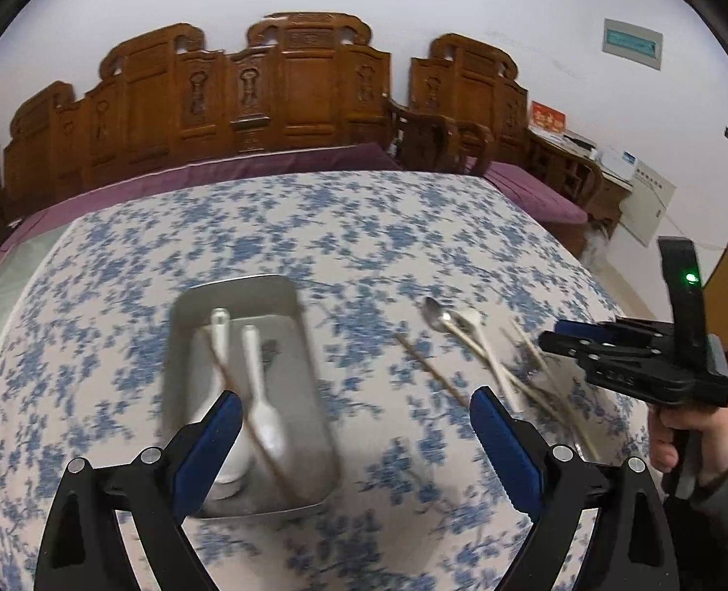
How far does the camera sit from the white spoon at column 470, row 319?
31.1 cm
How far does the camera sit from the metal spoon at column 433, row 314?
32.7 cm
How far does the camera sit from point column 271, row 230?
43.9 cm
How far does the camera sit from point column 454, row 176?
71.5 cm
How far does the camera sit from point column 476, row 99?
119.4 cm
